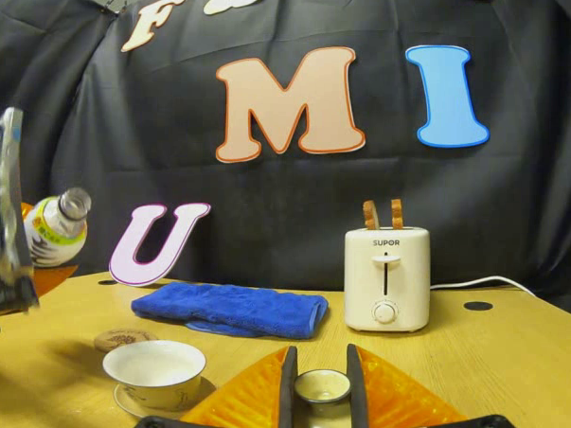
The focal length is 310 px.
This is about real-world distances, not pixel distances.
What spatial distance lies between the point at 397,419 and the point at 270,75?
2.796 ft

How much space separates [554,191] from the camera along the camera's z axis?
0.47m

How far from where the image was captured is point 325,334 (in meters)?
0.43

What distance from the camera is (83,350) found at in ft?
1.03

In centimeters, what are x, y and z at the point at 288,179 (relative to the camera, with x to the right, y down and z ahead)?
(0.6, -9.6, 74.9)

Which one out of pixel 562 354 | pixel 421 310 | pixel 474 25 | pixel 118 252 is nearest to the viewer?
pixel 562 354

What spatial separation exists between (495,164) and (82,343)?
844 mm

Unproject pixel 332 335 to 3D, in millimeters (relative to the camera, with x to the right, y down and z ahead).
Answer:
(67, 209, 425)

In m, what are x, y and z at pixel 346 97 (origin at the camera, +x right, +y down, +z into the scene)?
(0.141, -0.325, 0.687)

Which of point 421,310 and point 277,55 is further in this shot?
point 277,55

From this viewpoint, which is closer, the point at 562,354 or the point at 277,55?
the point at 562,354

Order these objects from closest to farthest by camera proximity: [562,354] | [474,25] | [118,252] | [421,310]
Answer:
[562,354]
[421,310]
[474,25]
[118,252]

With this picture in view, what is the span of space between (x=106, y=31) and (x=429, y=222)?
1.67 meters

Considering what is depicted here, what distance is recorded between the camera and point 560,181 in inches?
18.01

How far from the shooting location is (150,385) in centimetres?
17.7

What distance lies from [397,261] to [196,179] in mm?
627

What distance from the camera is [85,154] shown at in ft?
3.11

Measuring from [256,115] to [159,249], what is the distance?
0.51 m

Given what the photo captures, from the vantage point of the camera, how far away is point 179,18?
3.026 feet

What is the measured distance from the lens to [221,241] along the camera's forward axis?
2.697 feet

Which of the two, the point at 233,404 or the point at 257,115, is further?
the point at 257,115

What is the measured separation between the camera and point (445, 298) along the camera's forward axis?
0.55 metres

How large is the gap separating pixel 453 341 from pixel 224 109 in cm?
80.7
